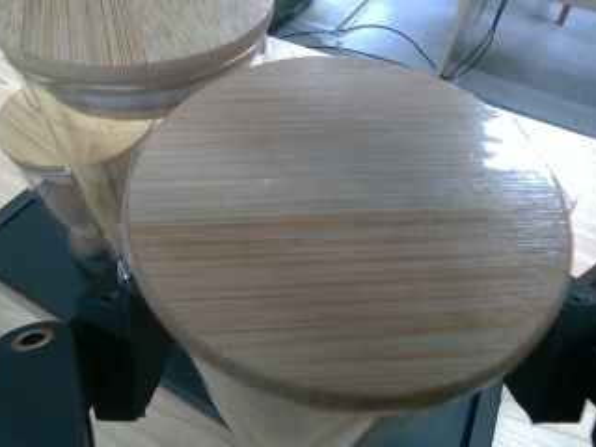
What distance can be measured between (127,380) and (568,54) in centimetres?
247.4

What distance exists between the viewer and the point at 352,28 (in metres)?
2.000

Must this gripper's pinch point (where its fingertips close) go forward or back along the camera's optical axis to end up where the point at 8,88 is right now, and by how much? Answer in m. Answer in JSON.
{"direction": "forward", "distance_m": 0.303}

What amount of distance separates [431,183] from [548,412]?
0.047 metres

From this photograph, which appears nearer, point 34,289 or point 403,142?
point 403,142

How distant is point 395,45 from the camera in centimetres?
192.5

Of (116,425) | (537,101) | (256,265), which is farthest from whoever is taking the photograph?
(537,101)

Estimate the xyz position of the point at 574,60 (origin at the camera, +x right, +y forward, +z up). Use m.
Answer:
(1.310, 1.948, 0.774)

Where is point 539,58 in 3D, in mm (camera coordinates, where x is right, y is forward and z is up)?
(1141, 1942, 782)

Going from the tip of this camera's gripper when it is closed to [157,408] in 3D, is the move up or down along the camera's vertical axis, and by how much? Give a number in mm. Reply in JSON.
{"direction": "down", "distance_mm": 107}

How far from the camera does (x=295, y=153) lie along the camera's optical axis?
0.223 feet

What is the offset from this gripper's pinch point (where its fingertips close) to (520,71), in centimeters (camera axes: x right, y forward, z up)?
(100.1, 174.1, 69.4)

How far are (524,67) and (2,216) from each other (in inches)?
84.25

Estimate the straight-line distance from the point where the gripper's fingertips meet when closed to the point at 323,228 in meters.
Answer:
0.053

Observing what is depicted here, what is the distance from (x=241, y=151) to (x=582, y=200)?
35.7 cm

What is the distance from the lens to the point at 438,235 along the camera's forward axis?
0.199 feet

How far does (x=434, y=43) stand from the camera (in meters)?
1.946

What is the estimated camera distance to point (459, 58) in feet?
6.177

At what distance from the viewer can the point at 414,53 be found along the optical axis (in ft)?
6.221

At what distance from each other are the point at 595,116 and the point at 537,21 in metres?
0.808

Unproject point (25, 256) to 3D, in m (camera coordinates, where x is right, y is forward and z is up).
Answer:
(-0.198, 0.286, -0.024)

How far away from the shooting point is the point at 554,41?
204.4 centimetres

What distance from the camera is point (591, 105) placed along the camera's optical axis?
1727 millimetres

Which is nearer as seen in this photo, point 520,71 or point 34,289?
point 34,289

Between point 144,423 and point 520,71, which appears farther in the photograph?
point 520,71

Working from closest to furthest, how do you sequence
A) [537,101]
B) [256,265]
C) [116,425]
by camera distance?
[256,265]
[116,425]
[537,101]
